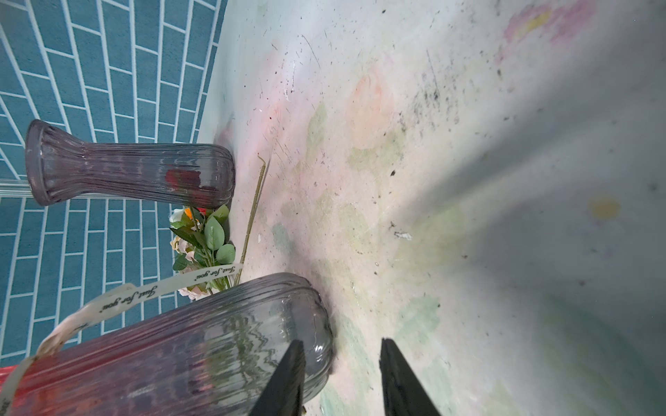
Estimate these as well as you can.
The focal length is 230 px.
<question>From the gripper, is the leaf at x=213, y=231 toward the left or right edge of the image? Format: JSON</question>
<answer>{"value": "left"}</answer>
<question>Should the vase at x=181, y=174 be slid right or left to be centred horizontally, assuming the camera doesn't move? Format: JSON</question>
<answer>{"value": "right"}</answer>
